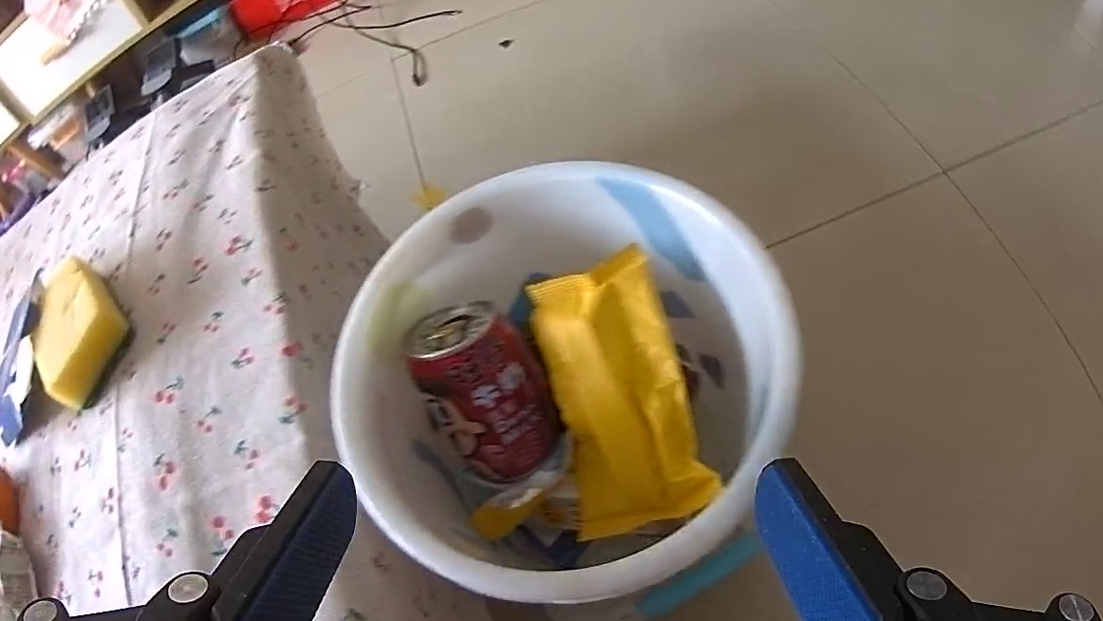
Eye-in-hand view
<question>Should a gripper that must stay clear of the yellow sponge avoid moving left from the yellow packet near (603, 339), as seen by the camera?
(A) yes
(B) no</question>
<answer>(A)</answer>
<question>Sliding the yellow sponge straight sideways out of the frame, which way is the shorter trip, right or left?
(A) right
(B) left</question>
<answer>(B)</answer>
